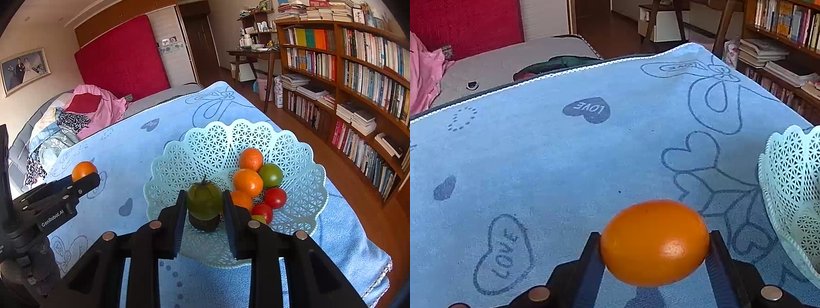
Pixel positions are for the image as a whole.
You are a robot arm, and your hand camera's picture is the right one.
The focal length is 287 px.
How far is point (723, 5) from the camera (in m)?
1.60
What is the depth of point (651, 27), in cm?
269.3
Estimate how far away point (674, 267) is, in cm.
10.2
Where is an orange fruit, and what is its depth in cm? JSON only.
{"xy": [656, 243], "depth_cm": 10.2}
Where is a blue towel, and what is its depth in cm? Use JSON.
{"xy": [518, 161], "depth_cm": 30.3}
